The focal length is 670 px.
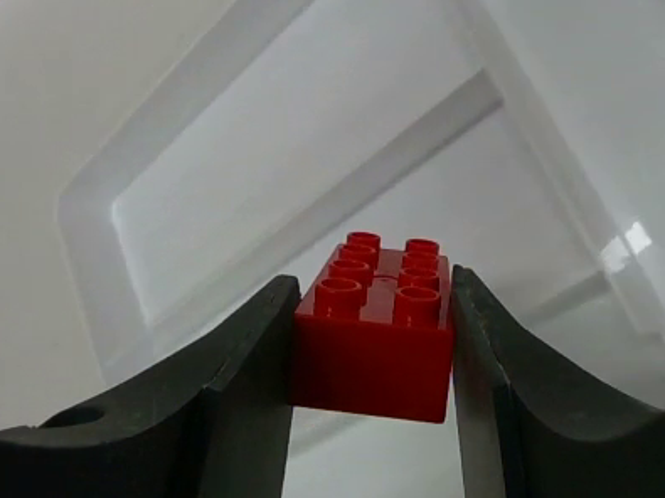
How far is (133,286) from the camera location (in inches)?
15.88

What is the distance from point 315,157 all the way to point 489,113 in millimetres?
91

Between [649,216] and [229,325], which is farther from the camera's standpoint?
[649,216]

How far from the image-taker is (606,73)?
22.9 centimetres

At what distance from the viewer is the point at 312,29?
1.029 feet

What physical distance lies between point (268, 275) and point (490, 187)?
0.12m

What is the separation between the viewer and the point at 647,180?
22.1 centimetres

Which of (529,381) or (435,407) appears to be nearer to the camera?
(529,381)

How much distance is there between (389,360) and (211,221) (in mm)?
246

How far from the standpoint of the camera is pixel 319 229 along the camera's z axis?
311 mm

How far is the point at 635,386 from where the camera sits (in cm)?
22.4

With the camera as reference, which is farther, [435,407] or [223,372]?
[435,407]

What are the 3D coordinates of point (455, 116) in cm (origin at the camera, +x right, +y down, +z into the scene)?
(5.0, -5.4, 26.6)

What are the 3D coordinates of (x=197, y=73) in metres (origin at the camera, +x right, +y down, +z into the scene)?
(-0.067, -0.088, 0.333)

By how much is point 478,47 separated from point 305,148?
9.8cm

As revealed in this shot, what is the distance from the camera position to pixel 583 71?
234 mm

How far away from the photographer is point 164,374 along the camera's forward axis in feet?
0.31
